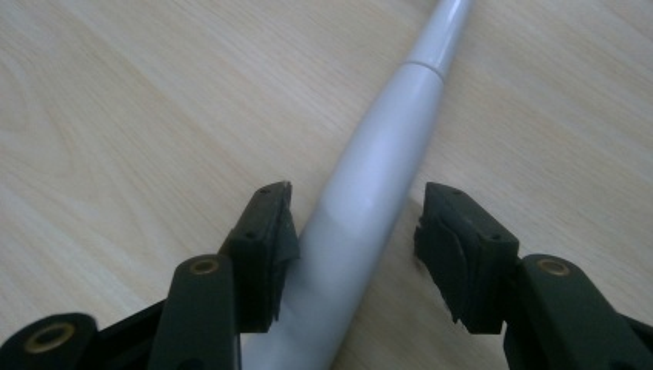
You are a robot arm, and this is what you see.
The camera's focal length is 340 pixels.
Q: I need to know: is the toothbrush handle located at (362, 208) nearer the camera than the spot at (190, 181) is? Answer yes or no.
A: yes
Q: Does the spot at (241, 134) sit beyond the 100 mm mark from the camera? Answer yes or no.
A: yes
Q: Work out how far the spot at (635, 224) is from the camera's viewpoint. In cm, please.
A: 11.0 cm
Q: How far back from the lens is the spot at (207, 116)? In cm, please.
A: 13.2 cm
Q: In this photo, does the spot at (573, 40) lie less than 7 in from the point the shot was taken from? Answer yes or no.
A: yes
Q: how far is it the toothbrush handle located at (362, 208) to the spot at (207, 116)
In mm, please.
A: 73 mm
